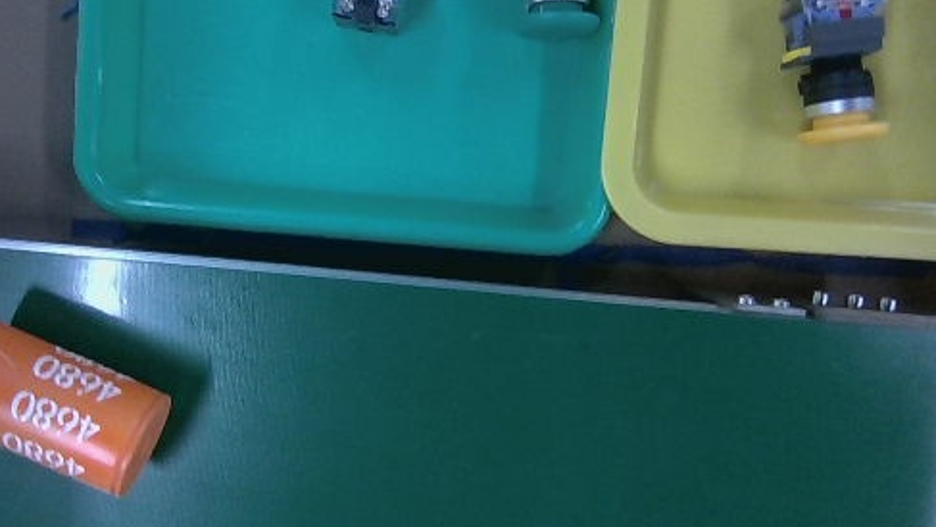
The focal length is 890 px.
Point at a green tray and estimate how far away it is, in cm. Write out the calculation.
Pixel: (243, 112)
Edge pixels: (82, 22), (610, 44)
Span in the image = √((610 - 82)² + (44 - 22)²) = 528 px
True span ≈ 24.3 cm
Depth = focal length × true span / span in the image = 890 × 24.3 / 528 = 41.0 cm
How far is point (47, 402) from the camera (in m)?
0.364
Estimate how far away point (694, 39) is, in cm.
42.4
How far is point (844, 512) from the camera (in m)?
0.378
